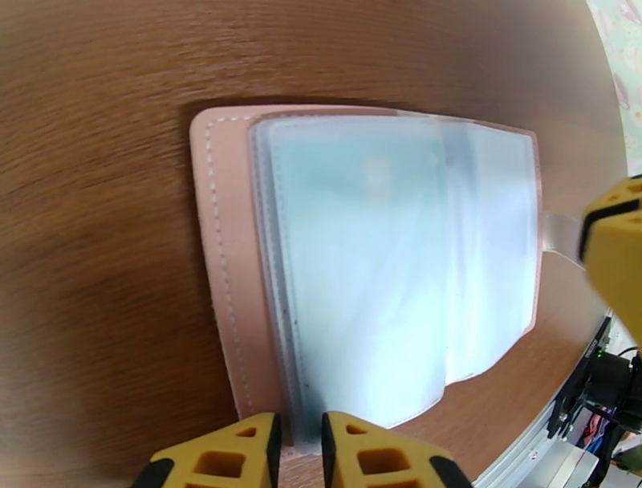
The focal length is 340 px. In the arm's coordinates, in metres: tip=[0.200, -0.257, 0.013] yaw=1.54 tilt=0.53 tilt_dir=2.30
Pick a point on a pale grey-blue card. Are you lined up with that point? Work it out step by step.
Pale grey-blue card: at (353, 264)
Spot straight below the gripper: (314, 418)
Error right in the image ≈ 0.010 m
Error up in the image ≈ 0.045 m
Image right, in the arm's axes = (cos(yaw), sin(yaw)) = (cos(1.54), sin(1.54)) = (0.031, 1.000)
Image up, in the arm's axes = (-sin(yaw), cos(yaw)) = (-1.000, 0.031)
Move = error right · image right + error up · image up = 0.010 · (0.031, 1.000) + 0.045 · (-1.000, 0.031) = (-0.045, 0.011) m
Goal = tip + move = (0.200, -0.257) + (-0.045, 0.011) = (0.155, -0.246) m
Distance to move = √((-0.045)² + 0.011²) = 0.046 m
Lined up (within 0.02 m)? 0.046 ≥ 0.02, so no
